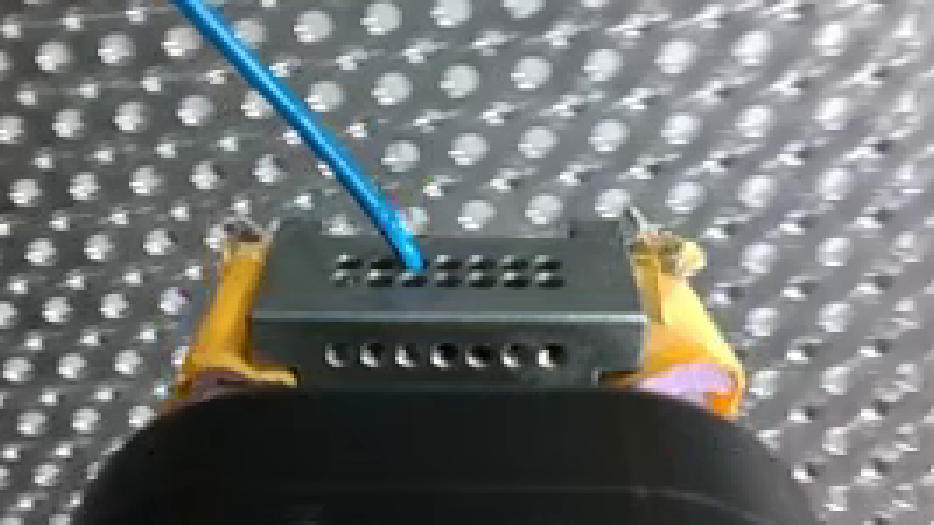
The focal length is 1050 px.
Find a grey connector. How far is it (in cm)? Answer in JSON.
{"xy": [442, 327], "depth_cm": 11.0}
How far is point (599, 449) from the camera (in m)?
0.083
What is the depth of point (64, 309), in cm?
35.3
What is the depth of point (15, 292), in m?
0.351
